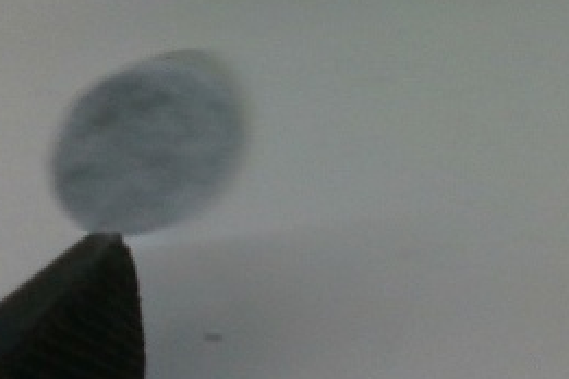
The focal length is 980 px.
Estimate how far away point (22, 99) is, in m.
0.495
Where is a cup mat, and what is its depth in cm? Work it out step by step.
Location: (144, 140)
Endpoints: (51, 180), (248, 110)
Span in pixels = √((248 - 51)² + (180 - 110)²) = 209 px
Physical span ≈ 9.7 cm
Distance = focal length · physical span / span in pixels = 980 · 9.7 / 209 = 45.5 cm
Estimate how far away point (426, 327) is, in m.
0.379
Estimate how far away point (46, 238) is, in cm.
44.5
